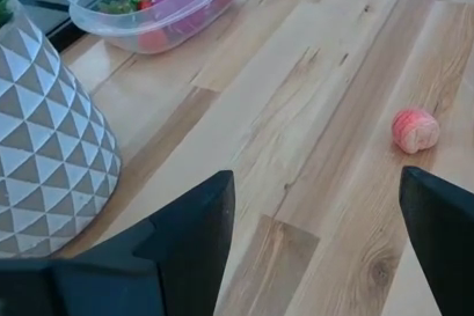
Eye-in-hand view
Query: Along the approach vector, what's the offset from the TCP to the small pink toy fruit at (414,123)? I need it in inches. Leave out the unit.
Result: 4.7
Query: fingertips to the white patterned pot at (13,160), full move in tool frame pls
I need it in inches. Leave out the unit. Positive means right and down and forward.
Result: [-5.9, 1.2, 3.1]
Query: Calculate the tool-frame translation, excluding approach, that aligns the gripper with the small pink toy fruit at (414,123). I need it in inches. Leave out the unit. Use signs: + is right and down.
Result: [2.8, 1.0]
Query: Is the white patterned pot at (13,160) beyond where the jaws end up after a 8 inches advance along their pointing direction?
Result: no
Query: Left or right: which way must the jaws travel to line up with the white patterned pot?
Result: left
